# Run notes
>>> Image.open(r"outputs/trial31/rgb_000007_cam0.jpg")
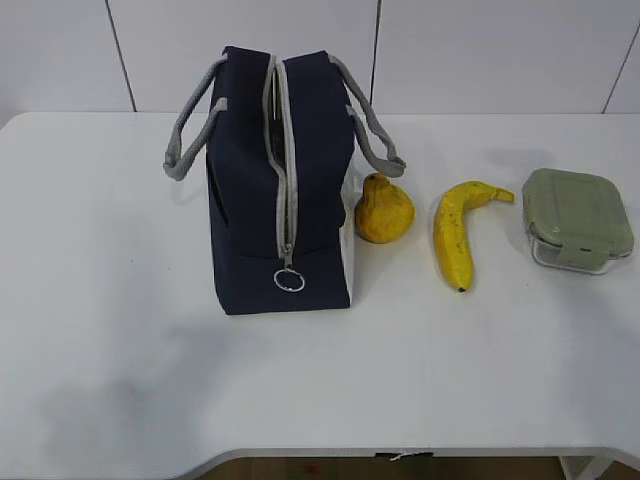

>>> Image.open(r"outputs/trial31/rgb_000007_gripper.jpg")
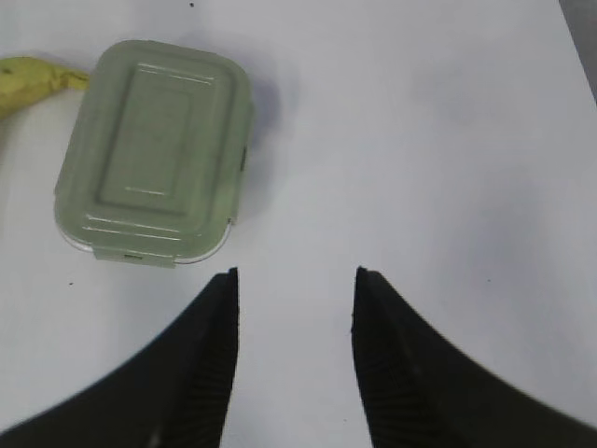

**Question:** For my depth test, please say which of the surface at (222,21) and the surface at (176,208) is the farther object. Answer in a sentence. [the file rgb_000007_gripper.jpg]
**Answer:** For the surface at (222,21) versus the surface at (176,208), the deeper object is the surface at (222,21).

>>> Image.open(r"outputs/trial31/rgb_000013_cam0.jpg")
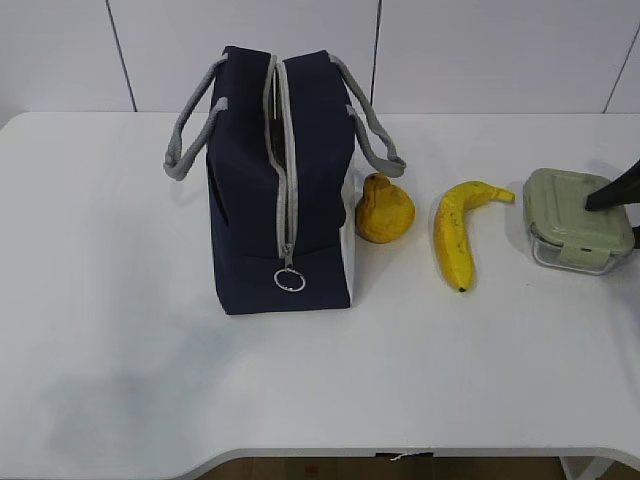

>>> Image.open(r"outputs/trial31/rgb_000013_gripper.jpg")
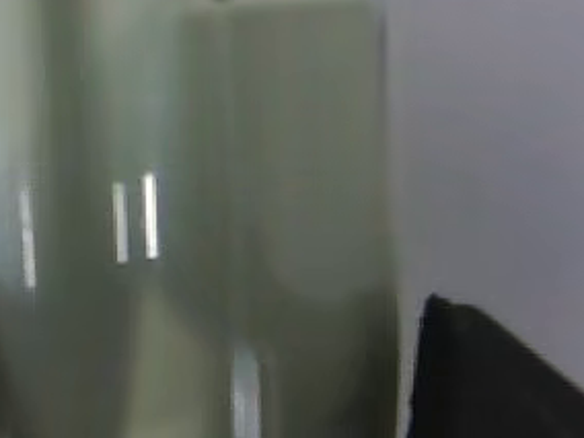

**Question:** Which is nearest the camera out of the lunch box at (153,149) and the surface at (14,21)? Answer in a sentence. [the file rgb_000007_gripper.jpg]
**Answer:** Measured from the camera, the closer of the lunch box at (153,149) and the surface at (14,21) is the lunch box at (153,149).

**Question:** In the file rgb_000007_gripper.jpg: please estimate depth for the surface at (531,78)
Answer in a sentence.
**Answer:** The distance between the lens and the surface at (531,78) is 41.8 cm.

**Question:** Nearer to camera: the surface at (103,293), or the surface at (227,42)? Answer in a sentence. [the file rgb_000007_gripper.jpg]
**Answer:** When the surface at (103,293) and the surface at (227,42) are compared by distance to the camera, the closer is the surface at (103,293).

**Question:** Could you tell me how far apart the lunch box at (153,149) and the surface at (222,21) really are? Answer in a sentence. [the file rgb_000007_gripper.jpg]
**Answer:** Measured point to point, the lunch box at (153,149) and the surface at (222,21) are 15.9 cm apart.

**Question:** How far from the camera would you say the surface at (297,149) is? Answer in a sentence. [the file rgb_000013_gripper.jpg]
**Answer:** The surface at (297,149) lies at roughly 10.2 cm from the camera.

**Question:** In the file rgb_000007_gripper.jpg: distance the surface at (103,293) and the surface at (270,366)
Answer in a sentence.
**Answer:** A straight line from the surface at (103,293) to the surface at (270,366) would be 12.2 cm long.

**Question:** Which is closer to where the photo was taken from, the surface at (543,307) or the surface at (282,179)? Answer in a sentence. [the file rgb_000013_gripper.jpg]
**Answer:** For the surface at (543,307) versus the surface at (282,179), closer to the camera is the surface at (282,179).

